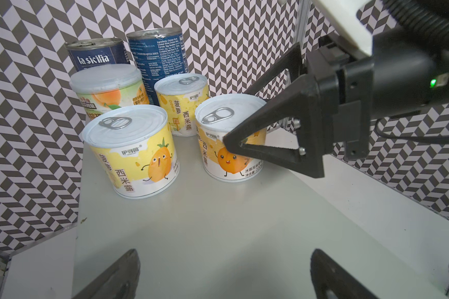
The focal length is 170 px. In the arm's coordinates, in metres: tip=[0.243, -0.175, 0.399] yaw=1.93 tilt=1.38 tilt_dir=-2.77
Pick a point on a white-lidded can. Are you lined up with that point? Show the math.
White-lidded can: pixel (128, 137)
Spot straight below the gripper: (225, 287)
Offset right in the picture ≈ -0.079 m
Offset up in the picture ≈ 0.086 m
Picture right, in the arm's axes = (cos(yaw), sin(yaw)) = (cos(1.93), sin(1.93)) = (-0.352, 0.936)
Picture up, in the arm's axes = (-sin(yaw), cos(yaw)) = (-0.936, -0.352)
Move = offset right × picture right + offset up × picture up = -0.079 × (-0.352, 0.936) + 0.086 × (-0.936, -0.352) = (-0.053, -0.104) m
Target = tip + move = (0.243, -0.175) + (-0.053, -0.104) = (0.190, -0.279) m
Distance to move = √((-0.053)² + (-0.104)²) = 0.117 m
Lined up (within 0.02 m)? 0.117 ≥ 0.02, so no
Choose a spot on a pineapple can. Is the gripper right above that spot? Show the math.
Pineapple can: pixel (182, 90)
Spot straight below the gripper: (225, 287)
Offset right in the picture ≈ -0.047 m
Offset up in the picture ≈ 0.188 m
Picture right, in the arm's axes = (cos(yaw), sin(yaw)) = (cos(1.93), sin(1.93)) = (-0.352, 0.936)
Picture up, in the arm's axes = (-sin(yaw), cos(yaw)) = (-0.936, -0.352)
Move = offset right × picture right + offset up × picture up = -0.047 × (-0.352, 0.936) + 0.188 × (-0.936, -0.352) = (-0.159, -0.110) m
Target = tip + move = (0.243, -0.175) + (-0.159, -0.110) = (0.084, -0.285) m
Distance to move = √((-0.159)² + (-0.110)²) = 0.193 m
Lined up (within 0.02 m)? 0.193 ≥ 0.02, so no
